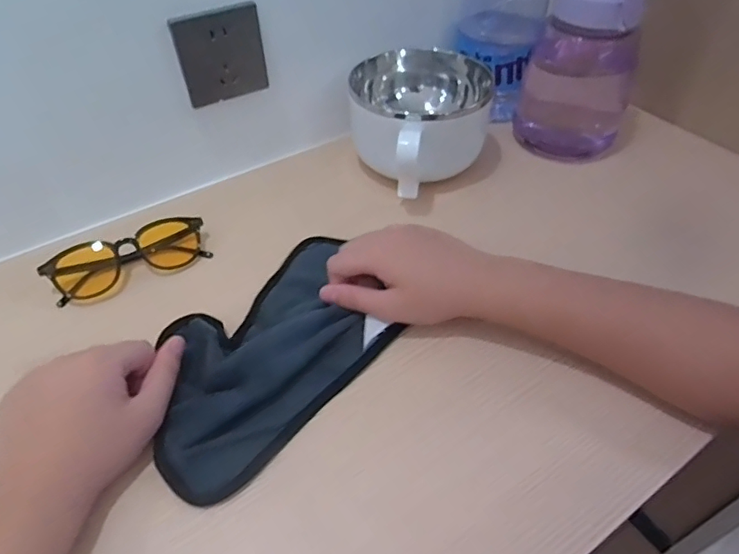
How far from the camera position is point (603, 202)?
28.35 inches

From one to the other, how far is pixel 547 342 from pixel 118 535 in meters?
0.328

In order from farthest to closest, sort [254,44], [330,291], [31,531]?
[254,44]
[330,291]
[31,531]

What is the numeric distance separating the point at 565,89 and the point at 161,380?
0.563 m

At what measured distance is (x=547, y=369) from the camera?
1.322 ft

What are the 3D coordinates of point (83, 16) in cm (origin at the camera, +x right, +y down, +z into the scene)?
(-48.7, -44.3, 86.2)

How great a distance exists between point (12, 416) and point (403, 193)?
1.241ft

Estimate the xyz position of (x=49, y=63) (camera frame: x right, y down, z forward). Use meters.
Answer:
(-0.526, -0.350, 0.831)

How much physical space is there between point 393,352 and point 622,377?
0.570 feet

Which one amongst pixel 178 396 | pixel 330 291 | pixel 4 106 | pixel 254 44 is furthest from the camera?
pixel 4 106

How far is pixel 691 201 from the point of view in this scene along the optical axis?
2.154 feet

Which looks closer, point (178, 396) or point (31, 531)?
point (31, 531)

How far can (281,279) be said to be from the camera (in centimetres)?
46.3

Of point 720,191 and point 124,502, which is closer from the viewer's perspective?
point 124,502

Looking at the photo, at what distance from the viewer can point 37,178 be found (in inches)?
33.92

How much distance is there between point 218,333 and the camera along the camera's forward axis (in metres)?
0.418

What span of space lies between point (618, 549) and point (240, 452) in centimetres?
95.7

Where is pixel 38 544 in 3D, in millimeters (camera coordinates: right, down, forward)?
(-192, 155, 294)

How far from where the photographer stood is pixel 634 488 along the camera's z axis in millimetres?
348

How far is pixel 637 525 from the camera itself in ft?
3.536

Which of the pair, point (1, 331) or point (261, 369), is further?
point (1, 331)

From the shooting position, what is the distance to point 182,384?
15.01 inches

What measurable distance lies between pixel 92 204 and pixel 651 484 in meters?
0.938
